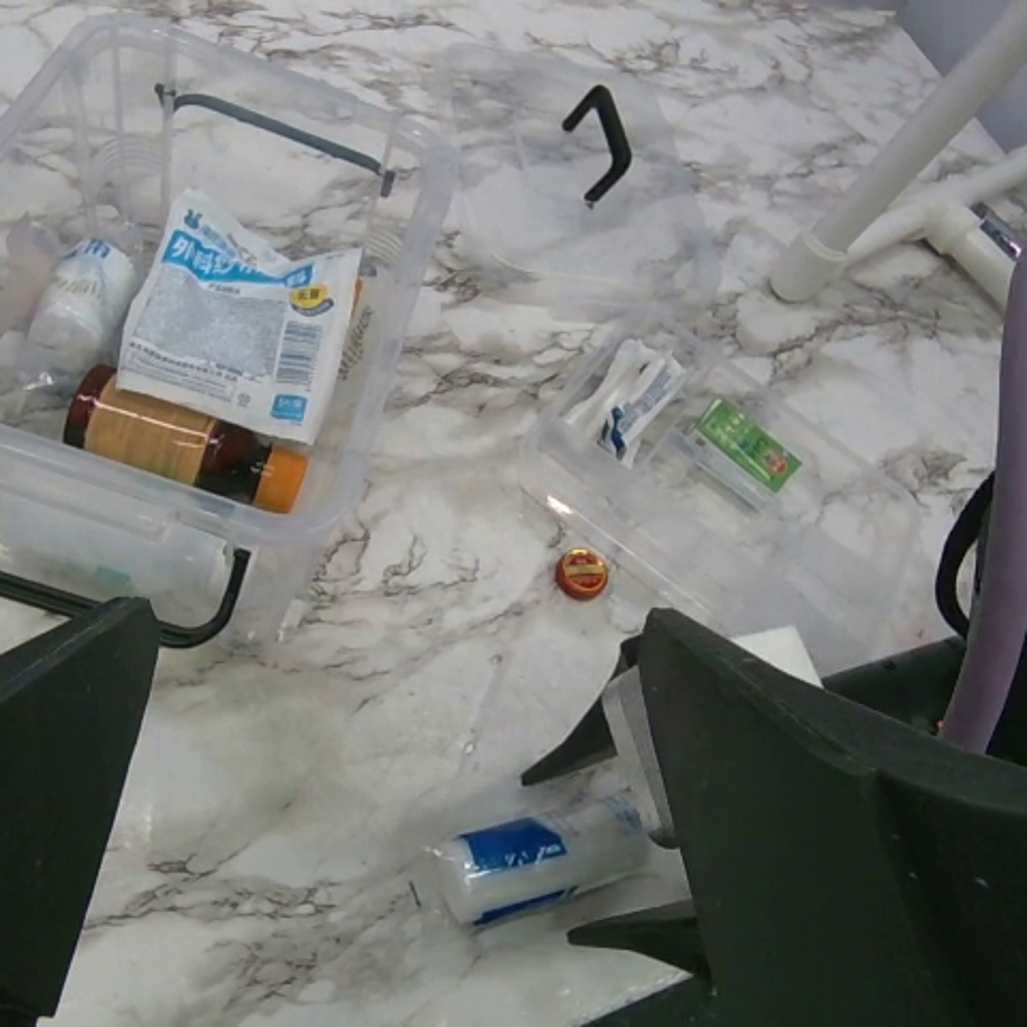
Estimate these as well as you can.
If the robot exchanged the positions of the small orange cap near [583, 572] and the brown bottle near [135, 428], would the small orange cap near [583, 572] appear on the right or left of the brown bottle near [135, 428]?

Left.

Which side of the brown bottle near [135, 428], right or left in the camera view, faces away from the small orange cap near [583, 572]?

Left.

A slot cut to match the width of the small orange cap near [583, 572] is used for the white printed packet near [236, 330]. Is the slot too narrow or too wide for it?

Too narrow.

